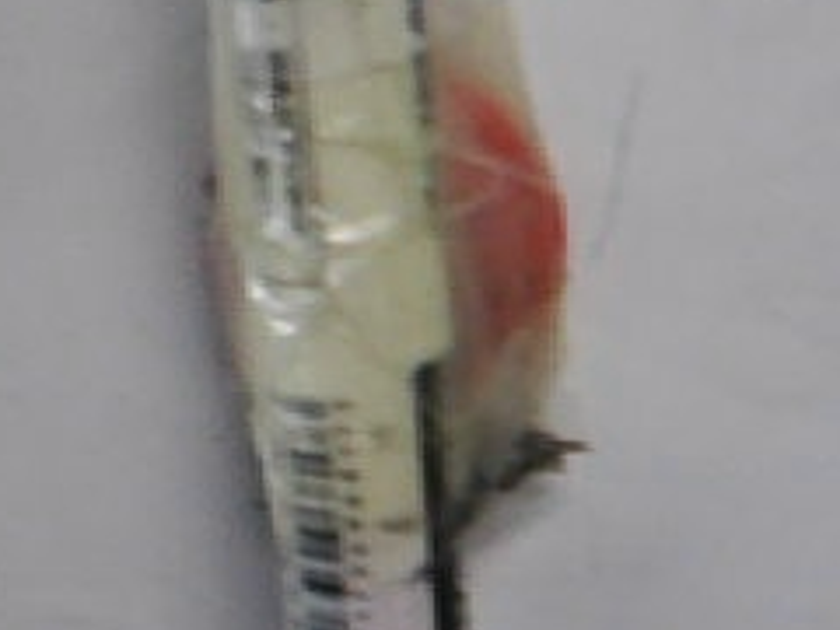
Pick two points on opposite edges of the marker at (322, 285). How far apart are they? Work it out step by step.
True span ≈ 1.6 cm
Edge pixels: (236, 294), (445, 273)
Apparent span = √((445 - 236)² + (294 - 273)²) = 210 px
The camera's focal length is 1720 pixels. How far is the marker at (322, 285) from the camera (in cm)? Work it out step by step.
Distance from the camera = focal length · true span / apparent span = 1720 · 1.6 / 210 = 13.1 cm
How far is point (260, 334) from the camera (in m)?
0.127
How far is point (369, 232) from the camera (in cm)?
12.5
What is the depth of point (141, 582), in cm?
15.2
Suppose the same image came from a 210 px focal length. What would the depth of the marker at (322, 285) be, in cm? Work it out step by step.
Distance from the camera = focal length · true span / apparent span = 210 · 1.6 / 210 = 1.6 cm
